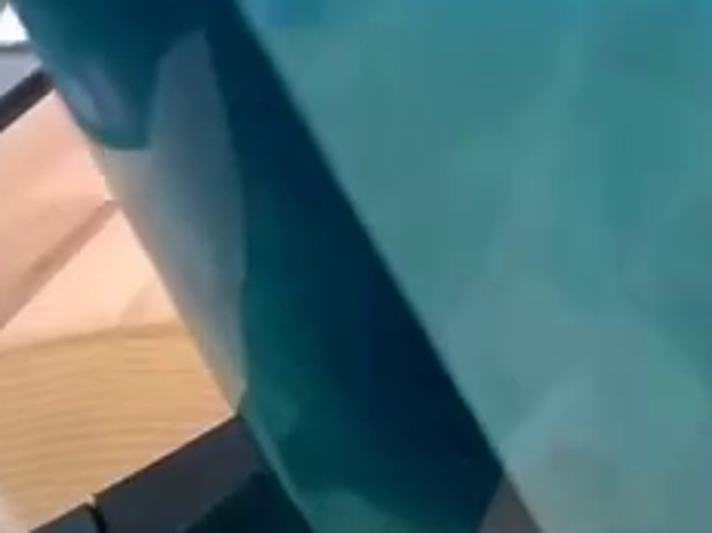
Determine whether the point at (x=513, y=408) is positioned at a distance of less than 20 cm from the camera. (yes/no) Yes
